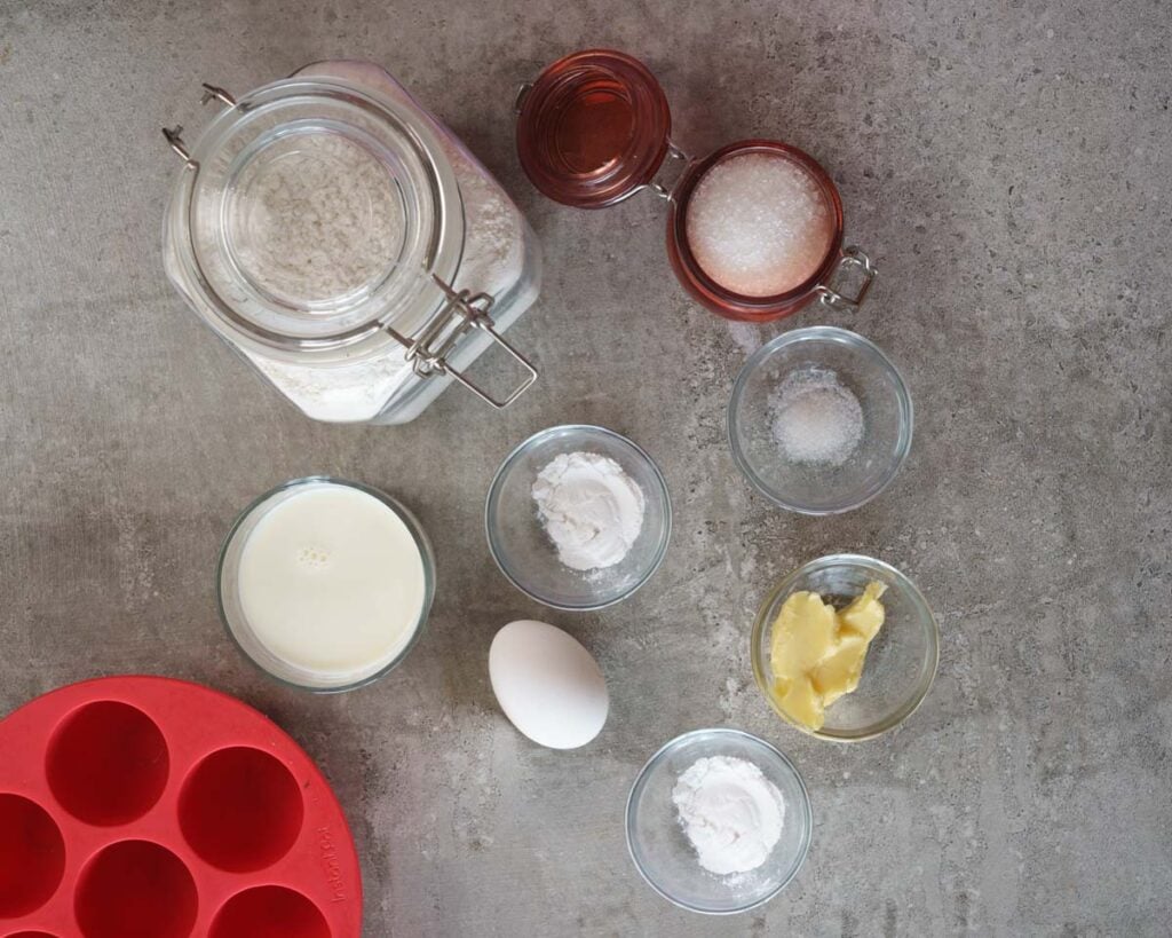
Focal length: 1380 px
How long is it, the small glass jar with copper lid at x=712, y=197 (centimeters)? 15cm
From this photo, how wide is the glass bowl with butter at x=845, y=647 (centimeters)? 7cm
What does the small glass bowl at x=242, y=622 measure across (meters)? 0.08m
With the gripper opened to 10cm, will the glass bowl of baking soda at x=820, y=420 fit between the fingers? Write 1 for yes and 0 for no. 1
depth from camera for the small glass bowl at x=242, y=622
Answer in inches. 21in
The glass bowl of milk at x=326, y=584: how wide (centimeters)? 8cm
